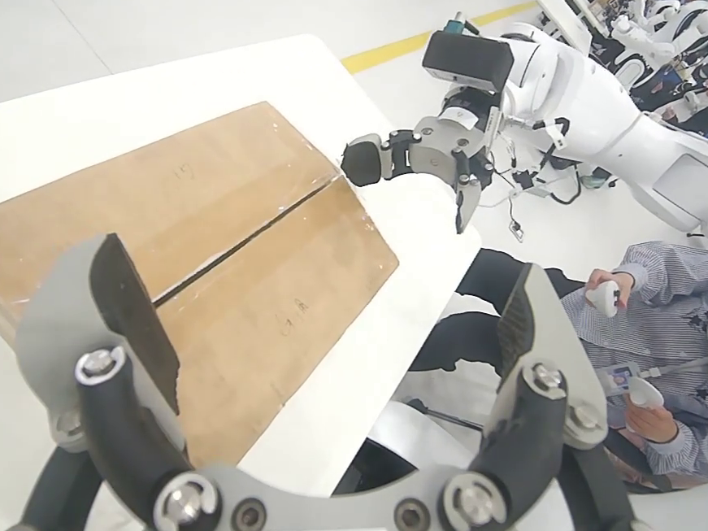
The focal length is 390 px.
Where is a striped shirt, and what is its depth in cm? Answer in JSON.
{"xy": [676, 332], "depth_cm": 76.0}
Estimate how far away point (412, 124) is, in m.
2.21
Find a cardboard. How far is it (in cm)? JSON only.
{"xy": [257, 251], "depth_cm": 34.2}
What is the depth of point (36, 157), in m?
0.42
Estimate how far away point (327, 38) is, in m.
2.06
